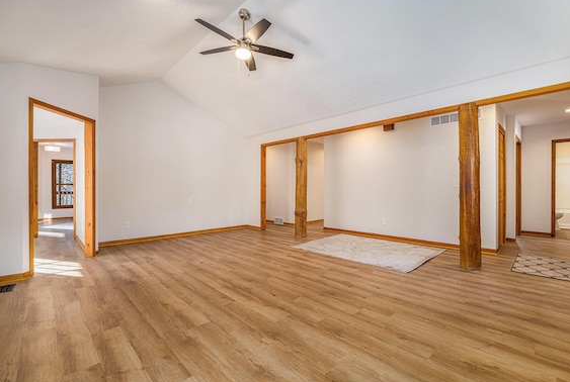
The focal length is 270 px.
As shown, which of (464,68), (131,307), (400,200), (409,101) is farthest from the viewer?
(400,200)

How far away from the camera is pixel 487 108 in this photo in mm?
4488

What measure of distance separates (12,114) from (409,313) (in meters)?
5.16

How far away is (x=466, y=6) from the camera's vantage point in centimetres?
274

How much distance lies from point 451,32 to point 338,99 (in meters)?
2.07

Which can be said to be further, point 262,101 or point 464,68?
point 262,101

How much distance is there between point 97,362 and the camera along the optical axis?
1.89 metres

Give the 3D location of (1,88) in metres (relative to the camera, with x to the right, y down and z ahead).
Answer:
(-3.50, -1.28, 3.60)

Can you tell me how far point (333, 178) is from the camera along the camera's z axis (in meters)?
7.02

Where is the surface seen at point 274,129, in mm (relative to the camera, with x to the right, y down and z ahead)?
(-229, -1537, 6867)

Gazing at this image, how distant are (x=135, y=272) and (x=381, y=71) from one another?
451 centimetres

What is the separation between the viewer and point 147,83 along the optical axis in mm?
6148

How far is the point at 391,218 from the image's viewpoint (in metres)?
5.78

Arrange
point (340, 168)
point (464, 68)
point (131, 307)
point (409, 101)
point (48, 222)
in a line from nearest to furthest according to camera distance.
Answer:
point (131, 307) < point (464, 68) < point (409, 101) < point (340, 168) < point (48, 222)

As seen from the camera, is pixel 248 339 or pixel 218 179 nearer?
pixel 248 339

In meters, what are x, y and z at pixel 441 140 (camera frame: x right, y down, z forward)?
(3.01, -0.96, 5.06)

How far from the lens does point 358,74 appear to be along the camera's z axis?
163 inches

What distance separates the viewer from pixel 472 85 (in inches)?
142

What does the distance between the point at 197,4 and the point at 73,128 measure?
5.81 metres

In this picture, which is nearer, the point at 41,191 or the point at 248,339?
the point at 248,339

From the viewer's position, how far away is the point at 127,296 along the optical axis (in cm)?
303

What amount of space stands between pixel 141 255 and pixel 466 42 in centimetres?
570

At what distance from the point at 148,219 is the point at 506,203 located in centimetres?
777
